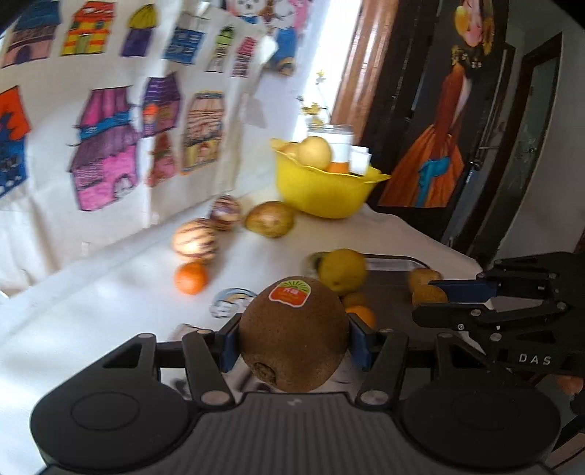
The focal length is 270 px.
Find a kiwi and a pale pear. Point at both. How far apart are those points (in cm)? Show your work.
Kiwi: pixel (294, 334), depth ≈ 11.1 cm
Pale pear: pixel (314, 154), depth ≈ 37.7 cm
Gap across the image ≈ 18.2 cm
Depth gap = 37.7 - 11.1 = 26.6 cm
Straight-line distance = √(gap across the image² + depth gap²) = √(18.2² + 26.6²) = 32.2 cm
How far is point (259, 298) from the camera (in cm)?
12.9
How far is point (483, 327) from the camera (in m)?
0.133
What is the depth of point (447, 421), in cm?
4.6
